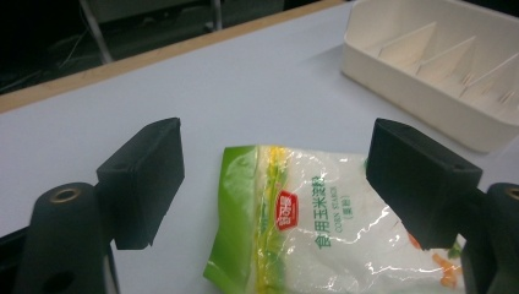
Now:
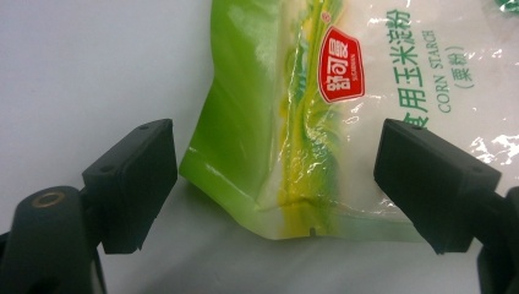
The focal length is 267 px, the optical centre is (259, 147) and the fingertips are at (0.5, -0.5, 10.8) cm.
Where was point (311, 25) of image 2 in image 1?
[269, 191]
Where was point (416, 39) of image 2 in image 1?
[327, 192]
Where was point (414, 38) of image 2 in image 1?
[325, 192]
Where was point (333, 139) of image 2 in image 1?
[282, 252]
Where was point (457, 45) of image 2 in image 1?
[346, 195]
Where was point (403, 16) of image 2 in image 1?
[321, 179]
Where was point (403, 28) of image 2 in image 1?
[320, 186]
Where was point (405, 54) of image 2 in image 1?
[320, 202]
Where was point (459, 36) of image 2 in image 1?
[348, 189]
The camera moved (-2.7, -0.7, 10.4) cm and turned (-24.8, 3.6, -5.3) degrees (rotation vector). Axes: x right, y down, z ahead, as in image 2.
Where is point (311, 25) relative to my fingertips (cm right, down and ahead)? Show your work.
Same point in image 1: (269, 191)
Lens distortion: small
Without the rotation = (269, 191) rotated by (24.8, -3.6, 5.3) degrees = (253, 73)
Disparity in x = 253 − 311 = -58 px
Pixels from centre = 253 − 259 = -6 px
Depth = (focal length × move right − pixels from centre × move ahead) / disparity = (267 × (-2.7) − (-6) × 10.4) / (-58) = (-720.9 − (-62.4)) / (-58) = -658.5 / (-58) = 11.4 cm
Right of the camera = (x − centre x) × depth / focal length = (311 − 259) × 11.4 / 267 = 2.2 cm
Down from the camera = (y − centre y) × depth / focal length = (25 − 147) × 11.4 / 267 = -5.2 cm
Offset = (right, down, depth) − fingertips = (2.2, -5.2, 11.4) − (0.5, -0.5, 10.8) = (1.7, -4.7, 0.6) cm
Between the fingers? no
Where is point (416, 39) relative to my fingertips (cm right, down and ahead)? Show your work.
Same point in image 1: (327, 192)
Lens distortion: small
Without the rotation = (327, 192) rotated by (24.8, -3.6, 5.3) degrees = (311, 80)
Disparity in x = 311 − 416 = -105 px
Pixels from centre = 311 − 259 = 52 px
Depth = (focal length × move right − pixels from centre × move ahead) / disparity = (267 × (-2.7) − 52 × 10.4) / (-105) = (-720.9 − 540.8) / (-105) = -1261.7 / (-105) = 12.0 cm
Right of the camera = (x − centre x) × depth / focal length = (416 − 259) × 12.0 / 267 = 7.1 cm
Down from the camera = (y − centre y) × depth / focal length = (39 − 147) × 12.0 / 267 = -4.9 cm
Offset = (right, down, depth) − fingertips = (7.1, -4.9, 12.0) − (0.5, -0.5, 10.8) = (6.6, -4.4, 1.2) cm
Between the fingers? no
